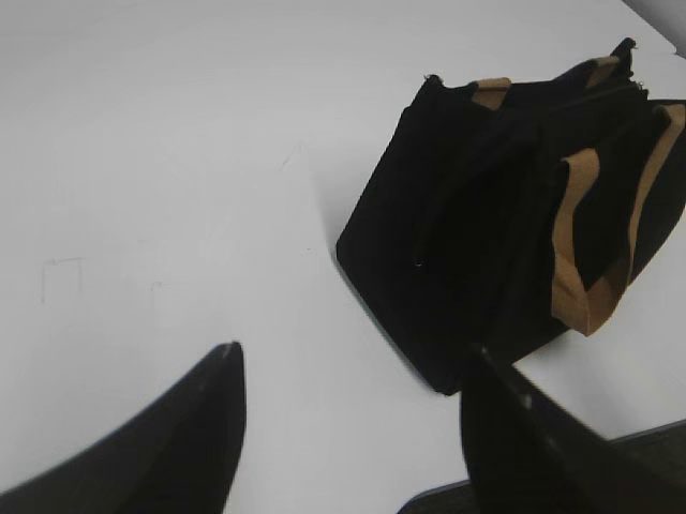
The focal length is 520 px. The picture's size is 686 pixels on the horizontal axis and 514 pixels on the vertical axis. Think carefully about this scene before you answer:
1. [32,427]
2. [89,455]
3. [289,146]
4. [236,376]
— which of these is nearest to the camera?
[89,455]

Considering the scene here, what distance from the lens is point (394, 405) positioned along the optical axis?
328 millimetres

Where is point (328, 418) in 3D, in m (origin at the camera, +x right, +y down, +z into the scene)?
(-0.010, 0.105, 0.313)

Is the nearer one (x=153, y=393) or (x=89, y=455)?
(x=89, y=455)

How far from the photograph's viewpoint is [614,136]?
29.5 centimetres

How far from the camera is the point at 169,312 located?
0.34 meters

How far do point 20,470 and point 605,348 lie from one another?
1.236 ft

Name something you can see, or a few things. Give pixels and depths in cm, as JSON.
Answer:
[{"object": "bag", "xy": [472, 246], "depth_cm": 30.9}]

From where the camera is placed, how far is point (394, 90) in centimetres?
56.3

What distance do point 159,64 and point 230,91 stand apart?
3.05 inches

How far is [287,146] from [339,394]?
238 millimetres

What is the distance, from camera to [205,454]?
0.294 feet

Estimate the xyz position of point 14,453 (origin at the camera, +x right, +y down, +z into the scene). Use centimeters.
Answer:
(-16.8, 10.7, 26.8)

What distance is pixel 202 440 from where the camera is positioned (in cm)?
8.8

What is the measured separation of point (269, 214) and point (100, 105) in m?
0.19

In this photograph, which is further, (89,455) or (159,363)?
(159,363)

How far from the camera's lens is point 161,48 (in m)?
0.54

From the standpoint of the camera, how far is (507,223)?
0.955 feet
